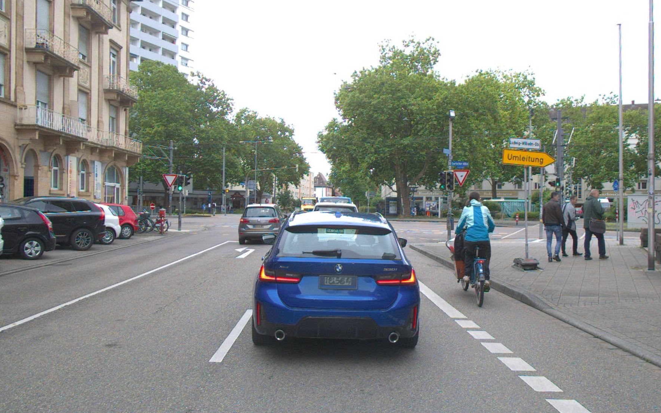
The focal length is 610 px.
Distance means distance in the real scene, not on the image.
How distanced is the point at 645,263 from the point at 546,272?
2.94 m

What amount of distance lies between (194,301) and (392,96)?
62402 millimetres

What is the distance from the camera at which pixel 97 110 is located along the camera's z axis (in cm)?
3797

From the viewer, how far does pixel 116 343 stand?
6856mm

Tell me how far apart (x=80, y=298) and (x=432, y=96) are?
205 ft

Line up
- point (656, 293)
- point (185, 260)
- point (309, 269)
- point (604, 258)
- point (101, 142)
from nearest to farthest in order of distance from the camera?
point (309, 269) < point (656, 293) < point (604, 258) < point (185, 260) < point (101, 142)

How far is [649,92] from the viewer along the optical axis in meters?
13.1

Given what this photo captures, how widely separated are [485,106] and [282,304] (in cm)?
6861

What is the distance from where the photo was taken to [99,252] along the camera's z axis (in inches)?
807

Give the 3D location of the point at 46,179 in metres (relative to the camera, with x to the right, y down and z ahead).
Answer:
(-14.35, -1.32, 31.03)

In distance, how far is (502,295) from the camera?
36.3ft

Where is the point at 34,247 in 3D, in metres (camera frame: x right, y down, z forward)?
(-8.26, 1.09, 17.13)

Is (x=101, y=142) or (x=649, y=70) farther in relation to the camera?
(x=101, y=142)

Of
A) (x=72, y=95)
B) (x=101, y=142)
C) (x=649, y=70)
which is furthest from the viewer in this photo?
(x=101, y=142)

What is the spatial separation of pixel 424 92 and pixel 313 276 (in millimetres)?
67389

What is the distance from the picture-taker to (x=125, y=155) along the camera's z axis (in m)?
41.0

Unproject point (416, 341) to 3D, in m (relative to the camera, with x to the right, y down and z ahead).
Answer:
(0.84, 1.25, 5.89)

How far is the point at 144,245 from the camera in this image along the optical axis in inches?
923

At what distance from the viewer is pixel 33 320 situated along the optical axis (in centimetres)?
838

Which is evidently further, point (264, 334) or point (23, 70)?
point (23, 70)

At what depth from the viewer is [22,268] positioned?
15.8 meters

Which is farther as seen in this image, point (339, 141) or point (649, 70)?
point (339, 141)

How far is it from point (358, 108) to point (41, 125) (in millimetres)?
48401
